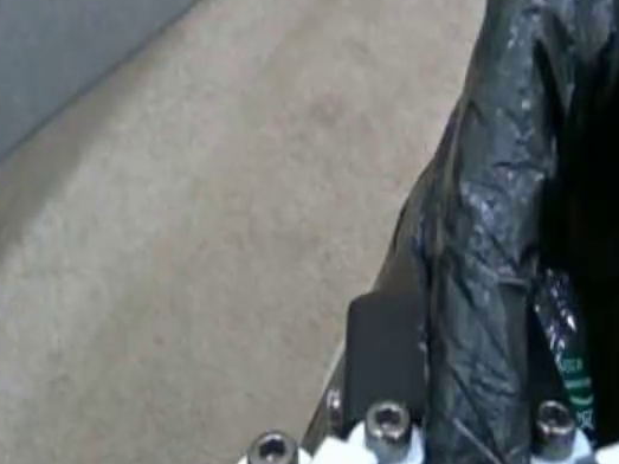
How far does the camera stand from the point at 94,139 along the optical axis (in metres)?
0.626

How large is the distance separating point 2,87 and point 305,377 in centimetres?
34.2

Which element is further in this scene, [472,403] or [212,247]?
[212,247]

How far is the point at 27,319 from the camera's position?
1.720 feet

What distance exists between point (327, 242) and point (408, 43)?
10.05 inches

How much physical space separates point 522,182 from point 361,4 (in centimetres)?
68.2

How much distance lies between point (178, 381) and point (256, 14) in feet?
1.236

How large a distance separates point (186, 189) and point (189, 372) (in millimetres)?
155

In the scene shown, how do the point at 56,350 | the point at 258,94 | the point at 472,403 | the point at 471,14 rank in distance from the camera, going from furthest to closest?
the point at 471,14
the point at 258,94
the point at 56,350
the point at 472,403

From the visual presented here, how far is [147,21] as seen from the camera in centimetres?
68.1

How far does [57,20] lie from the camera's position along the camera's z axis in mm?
588

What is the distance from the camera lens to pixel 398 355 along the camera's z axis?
0.341 ft

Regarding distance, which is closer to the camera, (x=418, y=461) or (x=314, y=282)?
(x=418, y=461)

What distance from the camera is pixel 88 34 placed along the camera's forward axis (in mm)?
624

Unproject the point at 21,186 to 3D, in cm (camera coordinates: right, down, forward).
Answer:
(-27.3, -3.2, 59.4)

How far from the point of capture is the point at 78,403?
0.488 metres

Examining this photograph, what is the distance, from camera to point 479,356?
90 millimetres

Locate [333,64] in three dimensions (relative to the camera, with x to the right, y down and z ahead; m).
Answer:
(0.031, -0.147, 0.693)

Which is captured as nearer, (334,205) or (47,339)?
(47,339)

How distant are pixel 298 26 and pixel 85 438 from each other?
0.431 meters

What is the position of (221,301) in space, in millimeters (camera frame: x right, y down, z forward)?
(-77, 48, 538)

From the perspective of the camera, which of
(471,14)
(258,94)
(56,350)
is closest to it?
(56,350)

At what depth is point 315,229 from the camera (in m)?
0.580
